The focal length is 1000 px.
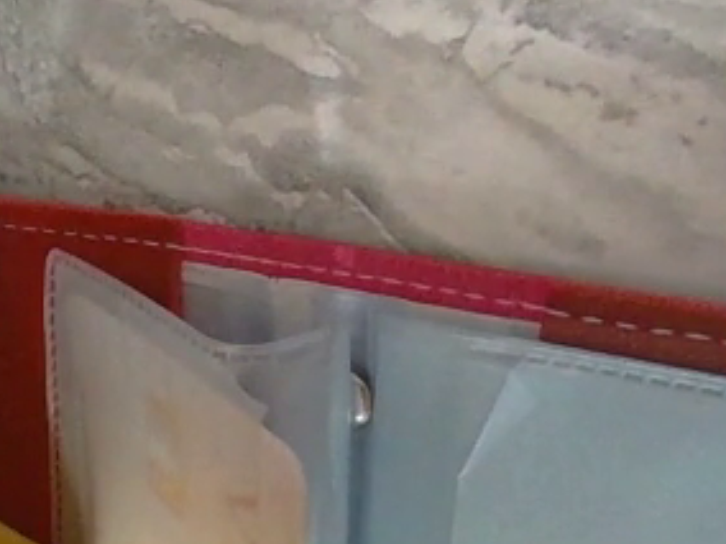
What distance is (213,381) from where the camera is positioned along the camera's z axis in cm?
10.2

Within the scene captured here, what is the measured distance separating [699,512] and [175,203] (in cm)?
6.5

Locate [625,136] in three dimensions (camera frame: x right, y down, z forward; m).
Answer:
(0.023, -0.012, 0.094)

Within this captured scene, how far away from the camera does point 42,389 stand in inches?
4.94

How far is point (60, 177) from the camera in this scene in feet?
0.398

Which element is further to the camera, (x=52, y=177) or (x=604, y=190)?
(x=52, y=177)

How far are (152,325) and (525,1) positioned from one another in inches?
2.03

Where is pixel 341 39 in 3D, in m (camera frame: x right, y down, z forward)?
(-0.002, -0.023, 0.103)

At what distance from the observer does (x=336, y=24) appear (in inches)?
4.06

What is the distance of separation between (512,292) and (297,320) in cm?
2.4

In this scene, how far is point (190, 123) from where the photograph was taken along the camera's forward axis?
0.368ft

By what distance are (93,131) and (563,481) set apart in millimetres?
67

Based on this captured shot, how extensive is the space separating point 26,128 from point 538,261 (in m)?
0.065

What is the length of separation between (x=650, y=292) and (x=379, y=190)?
0.028m

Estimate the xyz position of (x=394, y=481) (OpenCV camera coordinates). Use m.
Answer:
(0.003, 0.022, 0.106)

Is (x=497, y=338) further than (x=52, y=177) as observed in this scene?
No

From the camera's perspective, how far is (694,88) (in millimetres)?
91

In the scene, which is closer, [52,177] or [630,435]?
[630,435]

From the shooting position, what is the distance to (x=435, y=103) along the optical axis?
100 millimetres

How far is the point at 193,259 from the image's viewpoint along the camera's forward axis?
4.42 inches

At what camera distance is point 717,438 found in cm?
9.3
